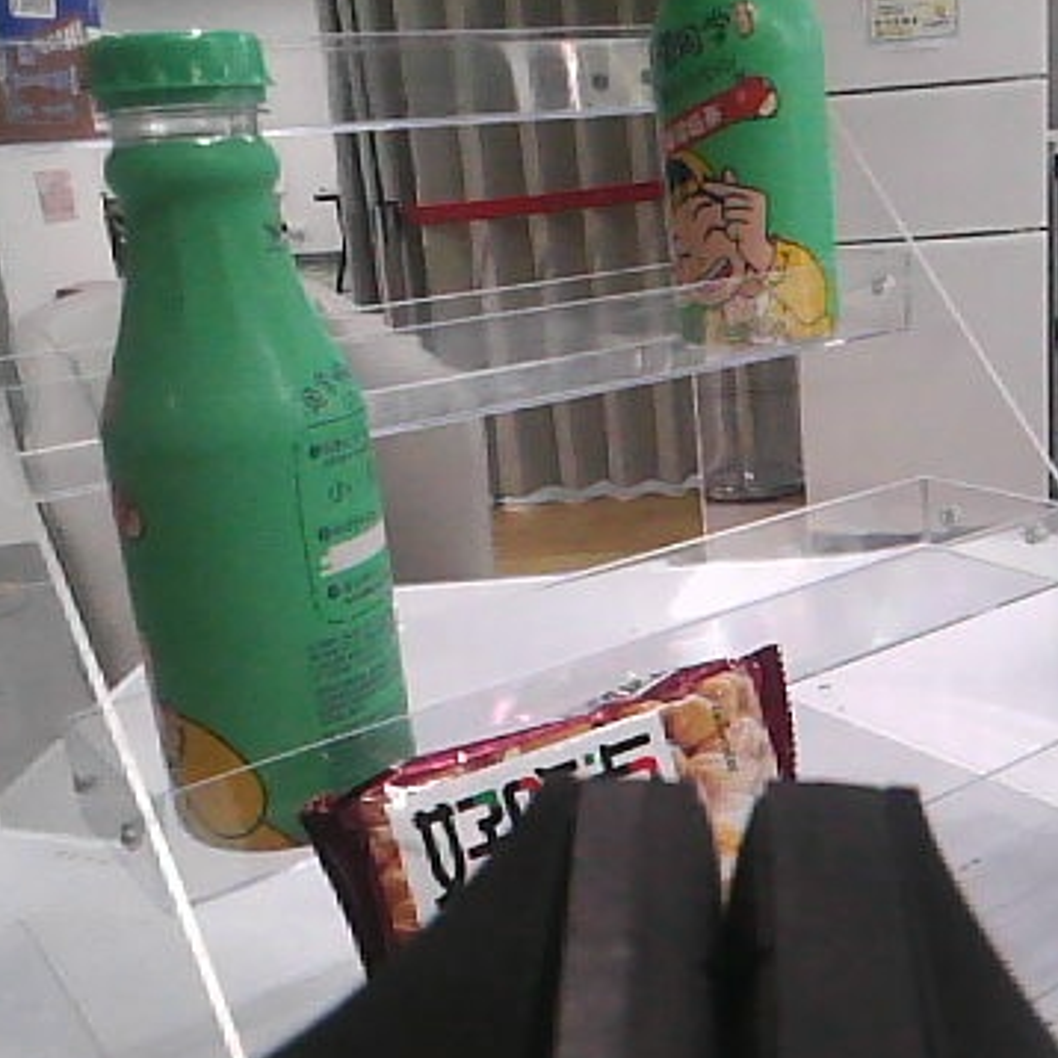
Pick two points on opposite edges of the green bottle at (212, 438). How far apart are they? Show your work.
Real span ≈ 6.5 cm
Opposite edges: (103, 457), (368, 413)
Apparent span = sqrt((368 - 103)^2 + (457 - 413)^2) = 269 px
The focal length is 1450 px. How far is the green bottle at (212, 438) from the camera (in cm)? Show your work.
Distance from the camera = focal length * real span / apparent span = 1450 * 6.5 / 269 = 35.0 cm
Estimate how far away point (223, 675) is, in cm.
36.9
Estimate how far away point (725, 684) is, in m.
0.411
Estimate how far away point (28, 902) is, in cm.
58.5
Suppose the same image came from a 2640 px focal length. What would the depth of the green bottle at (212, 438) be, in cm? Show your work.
Distance from the camera = focal length * real span / apparent span = 2640 * 6.5 / 269 = 63.8 cm
